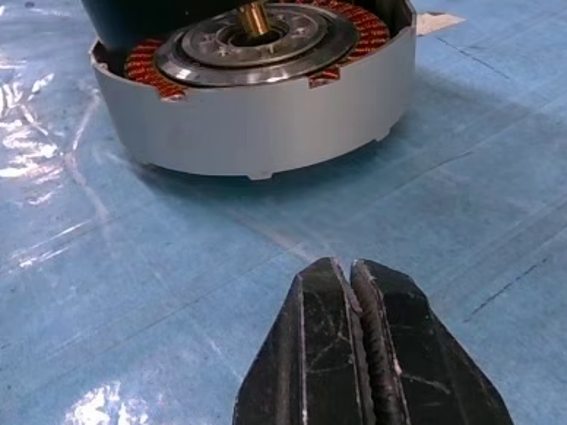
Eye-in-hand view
By my estimate, pixel (5,371) is 0.120 m from the camera.
Comparing pixel (551,342) and pixel (234,208), the more distant object is pixel (234,208).
The picture puts pixel (72,110) at a depth of 0.213 m.
